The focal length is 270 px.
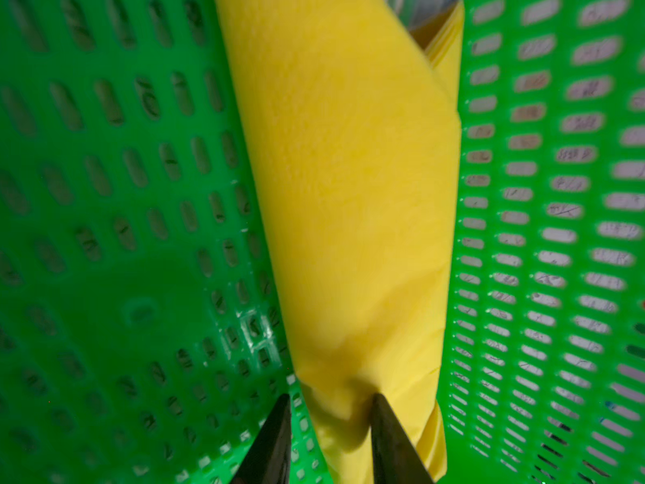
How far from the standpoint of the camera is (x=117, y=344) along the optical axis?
67 millimetres

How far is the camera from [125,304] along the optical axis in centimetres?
6.6

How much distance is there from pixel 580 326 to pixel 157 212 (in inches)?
5.04

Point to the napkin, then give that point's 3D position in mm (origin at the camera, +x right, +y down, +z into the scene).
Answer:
(346, 188), at (6, -12, 68)

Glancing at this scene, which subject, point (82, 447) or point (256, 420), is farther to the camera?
point (256, 420)

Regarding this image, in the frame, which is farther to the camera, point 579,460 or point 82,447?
point 579,460

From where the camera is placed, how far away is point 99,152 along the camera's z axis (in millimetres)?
57

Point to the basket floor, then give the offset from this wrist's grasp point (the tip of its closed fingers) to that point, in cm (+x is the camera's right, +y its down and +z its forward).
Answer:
(458, 462), offset (7.4, 6.1, 5.2)

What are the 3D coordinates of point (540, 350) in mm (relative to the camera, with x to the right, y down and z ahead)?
(81, 38, 95)

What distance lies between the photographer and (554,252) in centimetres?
8.3

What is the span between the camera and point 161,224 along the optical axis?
0.066 metres

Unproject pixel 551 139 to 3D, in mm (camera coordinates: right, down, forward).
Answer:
(65, -27, 75)

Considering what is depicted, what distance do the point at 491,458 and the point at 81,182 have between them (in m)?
0.189

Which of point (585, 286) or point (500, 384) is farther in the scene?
point (500, 384)

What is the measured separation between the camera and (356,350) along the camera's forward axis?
0.081 meters

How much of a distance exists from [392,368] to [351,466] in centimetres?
3.6

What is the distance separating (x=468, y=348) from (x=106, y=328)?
13.0cm

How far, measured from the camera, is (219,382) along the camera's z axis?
3.24 inches

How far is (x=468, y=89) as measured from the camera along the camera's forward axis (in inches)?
3.35
